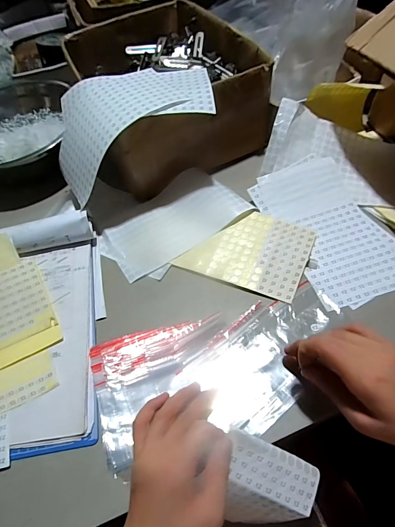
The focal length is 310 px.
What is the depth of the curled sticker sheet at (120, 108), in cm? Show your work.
Edges: (61, 172), (205, 69)
Actual size ≈ 26.2 cm
Apparent size = sqrt((205 - 61)^2 + (172 - 69)^2) = 177 px
Depth = focal length * actual size / apparent size = 310 * 26.2 / 177 = 45.9 cm
